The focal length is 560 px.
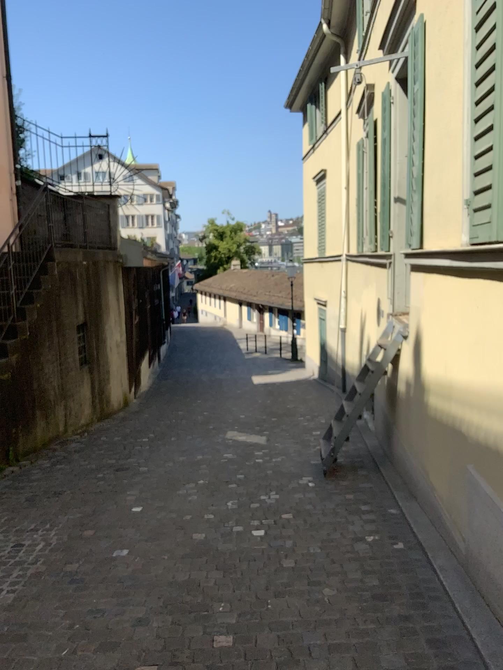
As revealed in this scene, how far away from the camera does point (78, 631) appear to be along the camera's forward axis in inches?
108

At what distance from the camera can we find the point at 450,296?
3279mm

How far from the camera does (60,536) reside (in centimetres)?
398

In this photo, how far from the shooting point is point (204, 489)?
497 cm

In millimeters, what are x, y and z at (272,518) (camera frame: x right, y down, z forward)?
(147, 1363, 4148)

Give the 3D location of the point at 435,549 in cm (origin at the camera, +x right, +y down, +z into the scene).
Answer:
(108, 128, 334)

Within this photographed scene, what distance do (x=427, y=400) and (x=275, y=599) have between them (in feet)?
5.69

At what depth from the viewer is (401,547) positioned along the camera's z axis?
3.51 m

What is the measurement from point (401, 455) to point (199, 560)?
80.9 inches

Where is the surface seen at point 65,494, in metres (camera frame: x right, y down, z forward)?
(-1.66, 1.43, 5.00)

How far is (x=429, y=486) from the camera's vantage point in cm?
378

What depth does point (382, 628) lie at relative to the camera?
260 cm

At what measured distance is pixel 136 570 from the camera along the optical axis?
336cm

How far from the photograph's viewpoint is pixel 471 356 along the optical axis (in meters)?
2.88

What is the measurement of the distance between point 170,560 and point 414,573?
4.76 feet
